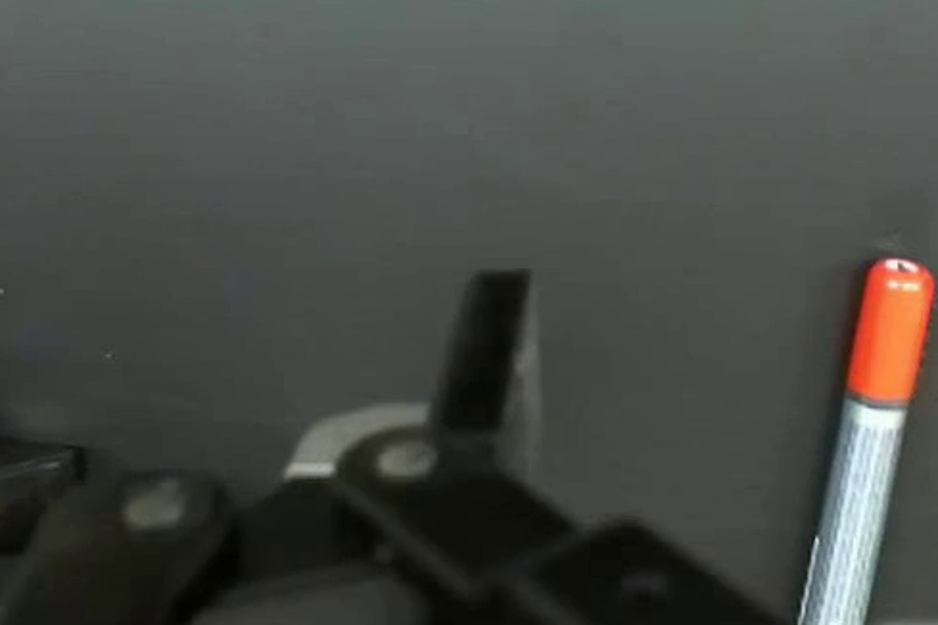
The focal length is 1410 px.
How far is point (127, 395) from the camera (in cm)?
39.7
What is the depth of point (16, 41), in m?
0.371
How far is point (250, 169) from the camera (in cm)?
38.2
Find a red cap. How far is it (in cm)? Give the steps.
Position in the image: (887, 355)
Edge pixels: (877, 403), (905, 260)
Size in the image = √((905 − 877)² + (403 − 260)²) = 146 px
Physical size ≈ 4.1 cm
Distance from the camera = focal length × physical size ÷ size in the image = 1410 × 4.1 ÷ 146 = 39.6 cm
